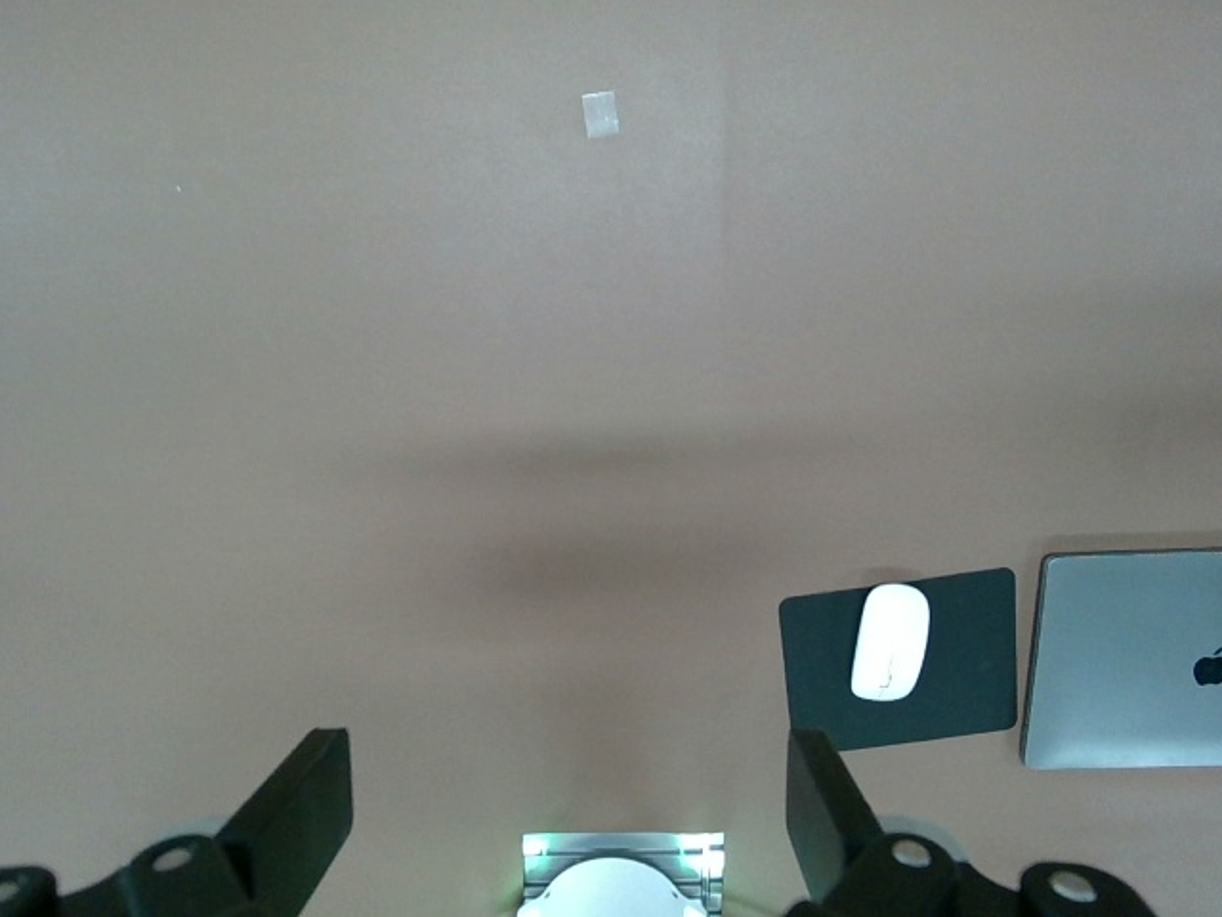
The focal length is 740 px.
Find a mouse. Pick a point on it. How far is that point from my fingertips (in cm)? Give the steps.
Where the fingertips would meet: at (570, 746), depth ≈ 16.4 cm
Mouse: at (892, 635), depth ≈ 64.0 cm
Ahead = object depth - fingertip depth = 64.0 - 16.4 = 47.6 cm
Right of the fingertips ≈ 25.0 cm
Down from the fingertips ≈ 8.4 cm
Distance = √(ahead² + right² + down²) = √(47.6² + 25.0² + 8.4²) = 54.4 cm
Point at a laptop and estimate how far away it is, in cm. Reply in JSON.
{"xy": [1127, 648], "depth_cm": 64.6}
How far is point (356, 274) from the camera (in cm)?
57.9
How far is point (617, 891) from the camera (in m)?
0.682
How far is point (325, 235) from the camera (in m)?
0.571
